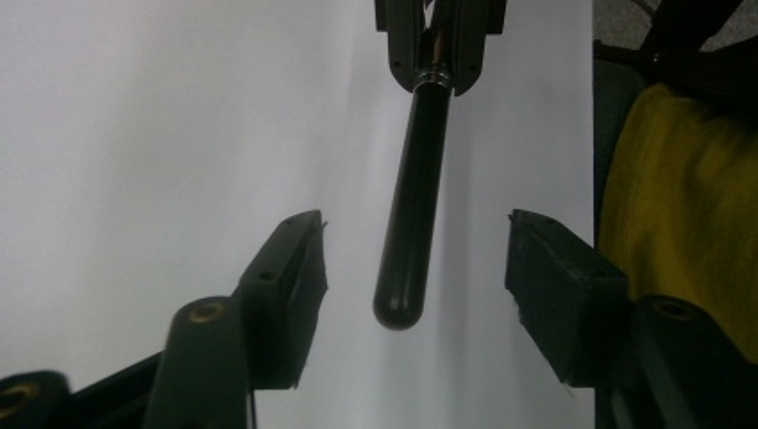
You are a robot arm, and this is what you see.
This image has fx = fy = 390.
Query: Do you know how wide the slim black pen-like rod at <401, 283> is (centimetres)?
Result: 1.0 cm.
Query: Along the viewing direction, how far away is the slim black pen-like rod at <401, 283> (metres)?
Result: 0.086 m.
